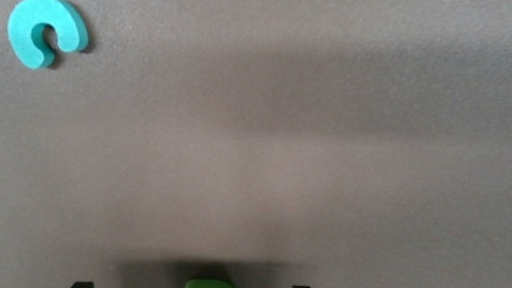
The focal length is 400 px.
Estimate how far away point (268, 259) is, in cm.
15.6
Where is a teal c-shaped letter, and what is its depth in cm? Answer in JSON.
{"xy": [43, 31], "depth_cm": 13.8}
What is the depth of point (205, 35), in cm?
13.5
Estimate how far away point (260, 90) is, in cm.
13.9
